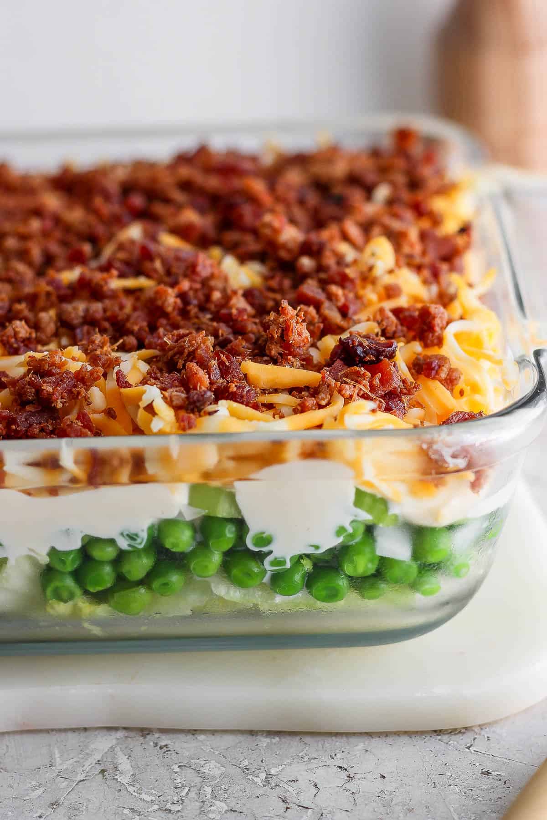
The bacon bit seen at (363, 349) has a depth from the camera of 13.8 inches.
The depth at the chopped celery seen at (214, 500) is 12.6 inches.
